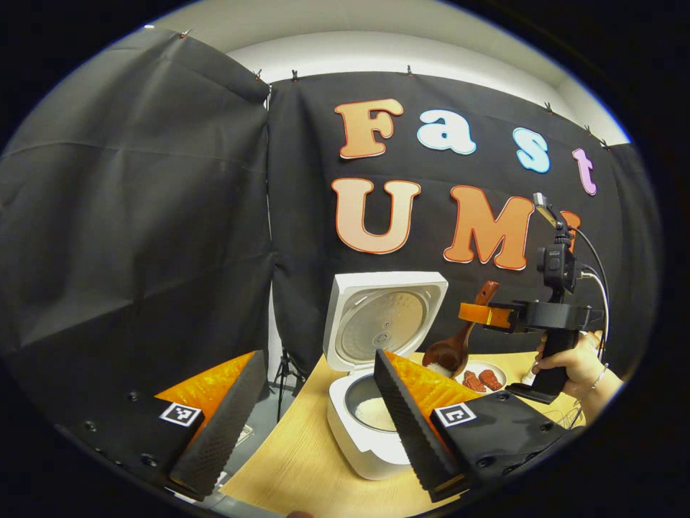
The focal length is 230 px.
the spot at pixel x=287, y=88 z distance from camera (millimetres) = 810
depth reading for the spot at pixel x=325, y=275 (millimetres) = 941
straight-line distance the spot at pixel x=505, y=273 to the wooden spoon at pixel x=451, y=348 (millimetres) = 614
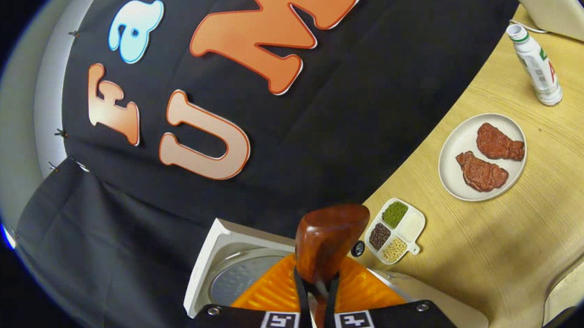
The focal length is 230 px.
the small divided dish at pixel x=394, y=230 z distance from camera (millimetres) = 483
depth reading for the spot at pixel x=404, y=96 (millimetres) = 542
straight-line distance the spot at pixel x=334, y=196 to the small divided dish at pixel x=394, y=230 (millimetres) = 338
